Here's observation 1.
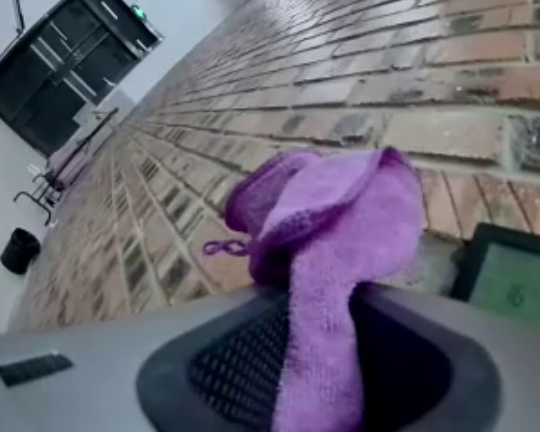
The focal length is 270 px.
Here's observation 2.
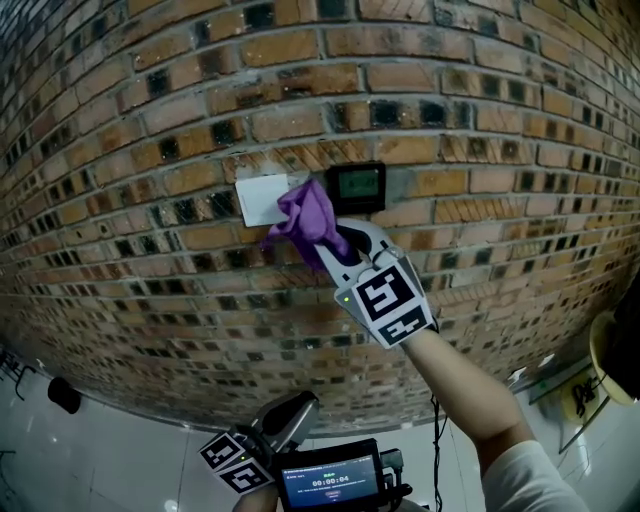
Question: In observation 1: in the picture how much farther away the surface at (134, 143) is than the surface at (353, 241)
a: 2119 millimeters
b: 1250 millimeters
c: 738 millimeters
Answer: b

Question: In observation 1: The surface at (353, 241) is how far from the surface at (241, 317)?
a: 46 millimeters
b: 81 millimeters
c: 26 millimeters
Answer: a

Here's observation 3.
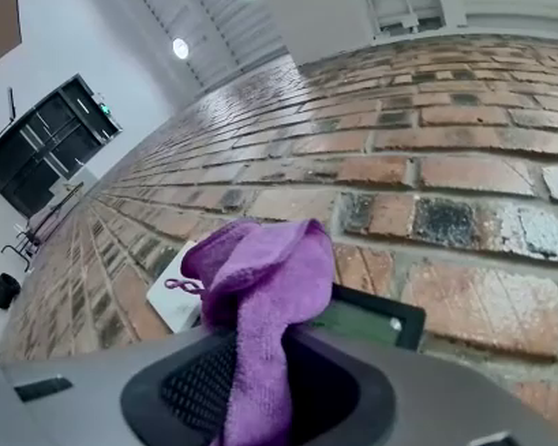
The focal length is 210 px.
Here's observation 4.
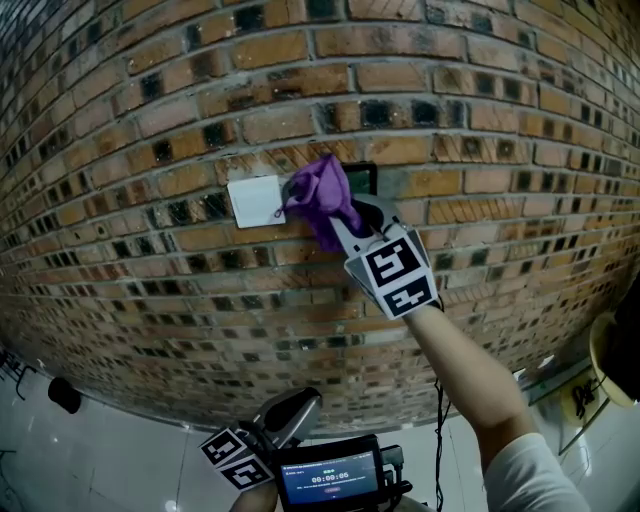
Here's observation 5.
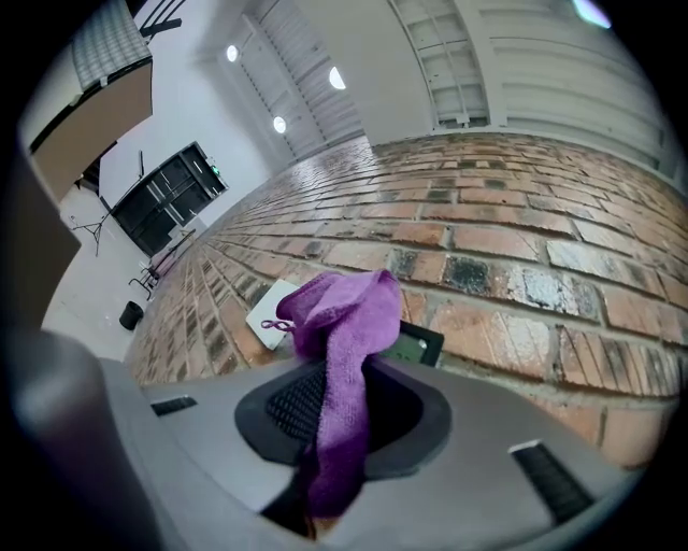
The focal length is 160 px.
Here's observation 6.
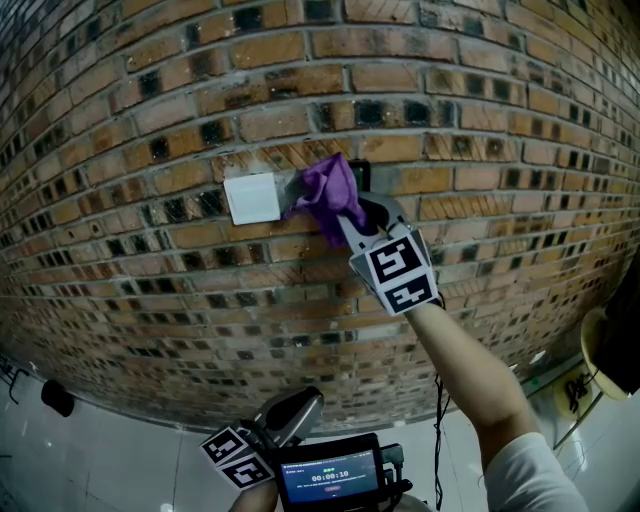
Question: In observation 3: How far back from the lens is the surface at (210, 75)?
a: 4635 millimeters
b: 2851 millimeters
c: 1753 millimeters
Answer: a

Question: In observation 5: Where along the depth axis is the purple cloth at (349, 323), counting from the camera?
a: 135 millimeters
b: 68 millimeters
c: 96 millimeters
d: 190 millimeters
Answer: c

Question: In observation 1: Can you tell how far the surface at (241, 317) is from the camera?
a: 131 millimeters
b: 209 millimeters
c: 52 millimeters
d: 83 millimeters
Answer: d

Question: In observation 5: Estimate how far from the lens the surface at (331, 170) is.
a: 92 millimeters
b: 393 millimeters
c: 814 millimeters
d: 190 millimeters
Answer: c

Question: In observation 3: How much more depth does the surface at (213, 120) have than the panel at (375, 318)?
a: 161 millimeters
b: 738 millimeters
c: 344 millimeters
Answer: b

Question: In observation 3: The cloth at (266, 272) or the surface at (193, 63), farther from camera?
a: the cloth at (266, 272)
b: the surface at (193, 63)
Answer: b

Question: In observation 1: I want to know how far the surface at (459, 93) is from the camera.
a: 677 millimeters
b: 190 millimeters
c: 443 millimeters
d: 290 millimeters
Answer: b

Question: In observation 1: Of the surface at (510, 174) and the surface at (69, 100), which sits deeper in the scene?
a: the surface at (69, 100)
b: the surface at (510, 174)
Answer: a

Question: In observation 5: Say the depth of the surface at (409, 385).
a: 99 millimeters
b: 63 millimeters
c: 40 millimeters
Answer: b

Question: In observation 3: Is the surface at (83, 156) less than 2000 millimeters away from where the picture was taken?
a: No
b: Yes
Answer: a

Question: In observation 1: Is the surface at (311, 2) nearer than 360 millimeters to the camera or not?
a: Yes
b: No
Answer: b

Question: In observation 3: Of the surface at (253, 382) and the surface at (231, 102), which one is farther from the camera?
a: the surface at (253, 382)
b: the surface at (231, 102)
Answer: b

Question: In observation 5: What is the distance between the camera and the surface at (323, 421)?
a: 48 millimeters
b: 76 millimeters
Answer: b

